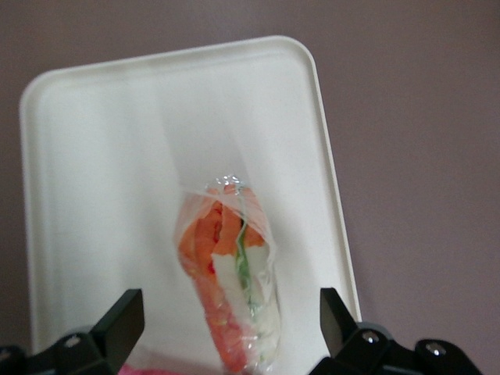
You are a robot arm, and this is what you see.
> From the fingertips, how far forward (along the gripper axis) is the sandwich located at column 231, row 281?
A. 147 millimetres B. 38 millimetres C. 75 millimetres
B. 38 millimetres
